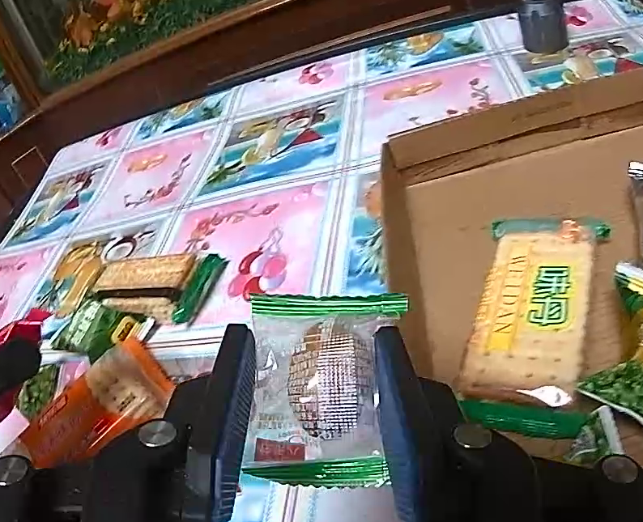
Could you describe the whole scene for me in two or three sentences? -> A gripper with dark jaws is positioned around a clear, green-edged snack packet above a table covered with a colourful patterned cloth. An open cardboard box on the right holds more packaged snacks, including a large pale biscuit in a wrapper. Several other snack packets lie on the cloth to the left.
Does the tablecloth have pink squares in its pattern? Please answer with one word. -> Yes
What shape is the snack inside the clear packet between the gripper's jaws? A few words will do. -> Rounded, roughly oval
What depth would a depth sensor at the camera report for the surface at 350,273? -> 282 mm
